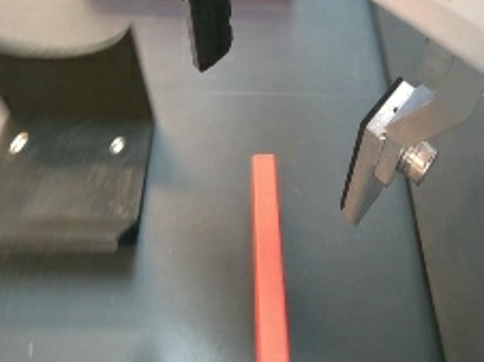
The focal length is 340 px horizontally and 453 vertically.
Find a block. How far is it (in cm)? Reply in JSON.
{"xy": [270, 309], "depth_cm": 18.3}
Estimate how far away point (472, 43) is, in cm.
6.2
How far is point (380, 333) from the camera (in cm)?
22.0
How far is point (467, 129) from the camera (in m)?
0.236
